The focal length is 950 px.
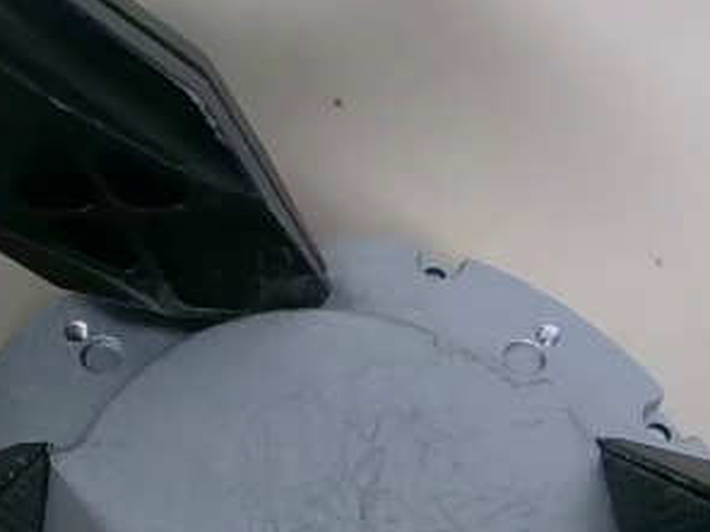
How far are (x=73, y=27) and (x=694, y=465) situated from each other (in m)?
0.070

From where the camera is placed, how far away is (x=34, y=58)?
0.284 feet

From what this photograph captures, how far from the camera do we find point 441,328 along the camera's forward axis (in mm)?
114

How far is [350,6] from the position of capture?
0.628ft

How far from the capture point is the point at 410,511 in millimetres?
94

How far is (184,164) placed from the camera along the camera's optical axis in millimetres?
97

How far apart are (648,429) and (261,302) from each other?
4.5 centimetres

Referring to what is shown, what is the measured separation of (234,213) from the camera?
0.334 ft

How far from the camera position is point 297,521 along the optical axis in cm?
9.2

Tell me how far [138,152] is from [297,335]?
2.6 centimetres

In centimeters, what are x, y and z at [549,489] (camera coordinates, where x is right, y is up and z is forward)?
(1.9, -2.3, 9.8)

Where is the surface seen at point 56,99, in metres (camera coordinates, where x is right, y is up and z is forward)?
(-0.028, 0.016, 0.088)

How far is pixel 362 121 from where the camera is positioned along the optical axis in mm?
176

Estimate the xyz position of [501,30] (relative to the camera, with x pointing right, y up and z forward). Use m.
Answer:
(0.027, 0.045, 0.194)

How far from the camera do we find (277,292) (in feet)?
0.353

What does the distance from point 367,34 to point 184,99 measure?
0.099 meters
